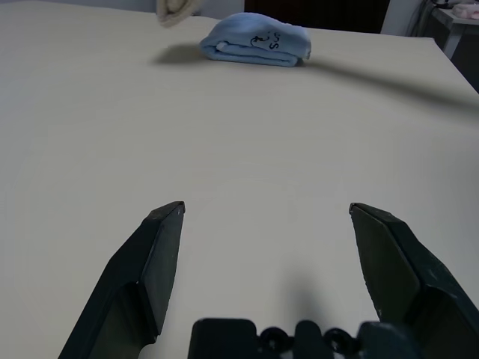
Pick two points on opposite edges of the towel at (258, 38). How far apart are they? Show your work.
Actual size ≈ 16.7 cm
Opposite edges: (210, 34), (309, 43)
Apparent size = √((309 - 210)² + (43 - 34)²) = 99 px
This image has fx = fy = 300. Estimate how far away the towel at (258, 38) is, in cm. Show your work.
Distance from the camera = focal length × actual size / apparent size = 300 × 16.7 / 99 = 50.6 cm
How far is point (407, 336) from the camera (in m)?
0.061
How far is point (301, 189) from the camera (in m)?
0.229
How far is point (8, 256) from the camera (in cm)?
16.4
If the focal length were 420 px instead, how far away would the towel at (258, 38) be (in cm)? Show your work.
Distance from the camera = focal length × actual size / apparent size = 420 × 16.7 / 99 = 70.8 cm
